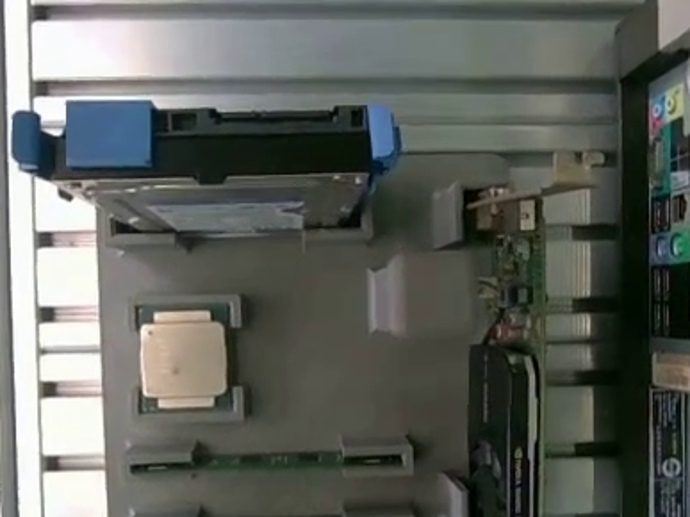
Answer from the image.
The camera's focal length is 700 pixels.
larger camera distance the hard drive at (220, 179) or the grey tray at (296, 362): the grey tray
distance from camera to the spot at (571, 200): 0.392 meters
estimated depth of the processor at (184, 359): 0.349 meters
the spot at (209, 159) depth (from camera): 0.222 meters
